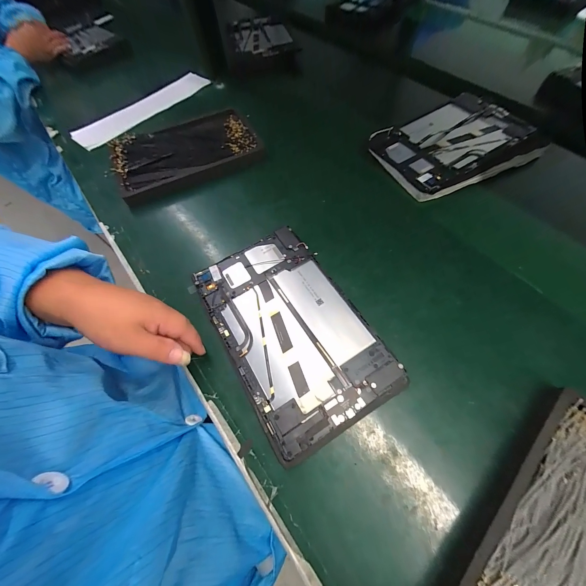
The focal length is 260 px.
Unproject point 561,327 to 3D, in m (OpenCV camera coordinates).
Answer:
(0.302, 0.038, 0.289)

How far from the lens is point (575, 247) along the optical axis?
1.186 ft

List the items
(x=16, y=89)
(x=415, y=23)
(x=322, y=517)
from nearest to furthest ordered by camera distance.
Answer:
1. (x=322, y=517)
2. (x=16, y=89)
3. (x=415, y=23)

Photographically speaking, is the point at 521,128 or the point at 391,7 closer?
the point at 521,128

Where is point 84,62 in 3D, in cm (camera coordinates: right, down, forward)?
(-55.8, -61.6, 68.8)

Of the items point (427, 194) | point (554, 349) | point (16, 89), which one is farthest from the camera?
point (16, 89)

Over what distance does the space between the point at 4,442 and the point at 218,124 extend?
0.526 metres

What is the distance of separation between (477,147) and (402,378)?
0.380 meters

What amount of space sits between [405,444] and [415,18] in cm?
96.3

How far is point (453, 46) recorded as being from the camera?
738 millimetres

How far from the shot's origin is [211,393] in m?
0.291

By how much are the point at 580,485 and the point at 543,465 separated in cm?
2.4

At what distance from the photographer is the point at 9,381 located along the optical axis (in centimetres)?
17.6

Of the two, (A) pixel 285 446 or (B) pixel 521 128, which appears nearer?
(A) pixel 285 446

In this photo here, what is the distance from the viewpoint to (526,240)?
1.189 feet

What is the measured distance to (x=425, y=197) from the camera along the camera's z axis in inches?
15.01

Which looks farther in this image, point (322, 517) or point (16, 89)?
point (16, 89)

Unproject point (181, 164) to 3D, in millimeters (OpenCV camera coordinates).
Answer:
(-196, -226, 451)

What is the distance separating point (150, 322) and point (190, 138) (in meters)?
0.397

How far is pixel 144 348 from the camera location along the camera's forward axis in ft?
0.776

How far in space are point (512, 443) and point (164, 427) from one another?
13.80 inches

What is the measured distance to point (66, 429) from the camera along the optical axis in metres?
0.191

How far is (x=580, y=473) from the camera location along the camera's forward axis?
0.219 metres
